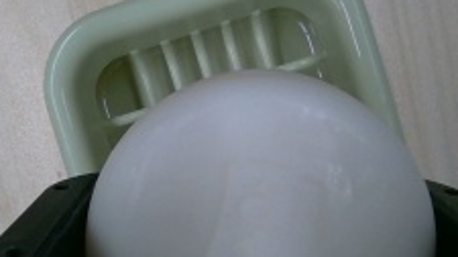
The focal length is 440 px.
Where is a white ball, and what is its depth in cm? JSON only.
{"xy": [261, 229], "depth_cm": 6.9}
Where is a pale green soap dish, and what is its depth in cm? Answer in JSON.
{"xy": [143, 37], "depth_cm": 11.5}
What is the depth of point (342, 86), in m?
0.117
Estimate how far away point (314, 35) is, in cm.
13.4
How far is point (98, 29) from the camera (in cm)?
11.0
